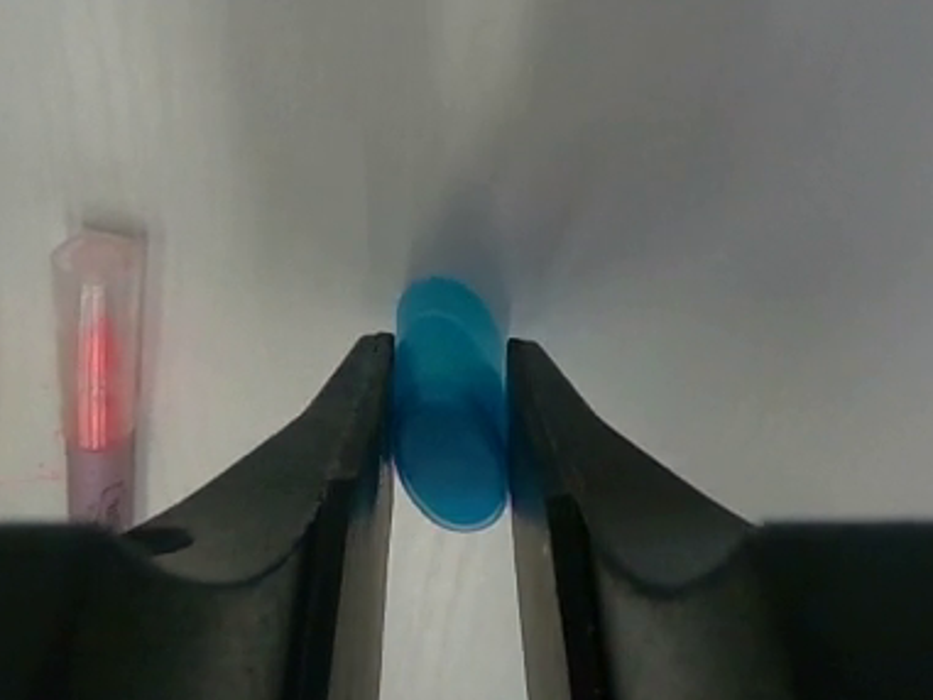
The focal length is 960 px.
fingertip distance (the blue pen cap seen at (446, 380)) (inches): 0.4
